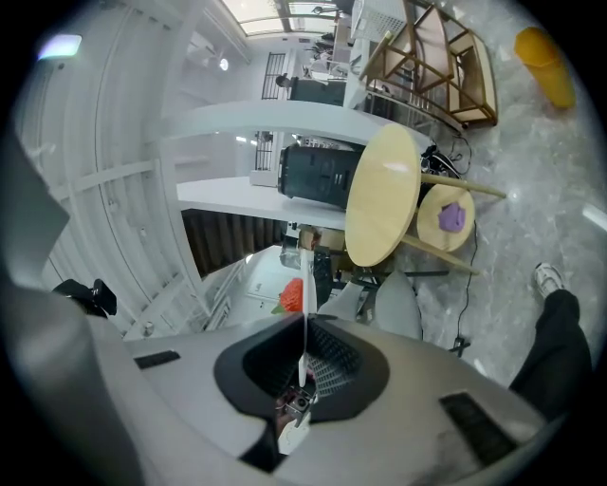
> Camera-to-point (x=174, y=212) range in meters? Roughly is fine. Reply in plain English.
Close to 1.3 m.
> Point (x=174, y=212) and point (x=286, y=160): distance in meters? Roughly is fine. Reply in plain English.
My estimate is 1.4 m.
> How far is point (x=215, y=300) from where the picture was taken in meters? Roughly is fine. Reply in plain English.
2.2 m from the camera.
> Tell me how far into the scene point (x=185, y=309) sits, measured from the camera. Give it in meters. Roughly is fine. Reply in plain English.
I'd estimate 1.6 m.
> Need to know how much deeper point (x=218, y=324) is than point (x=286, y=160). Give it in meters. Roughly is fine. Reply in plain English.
Just about 1.0 m.
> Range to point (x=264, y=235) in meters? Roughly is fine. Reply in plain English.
Depth: 2.7 m.
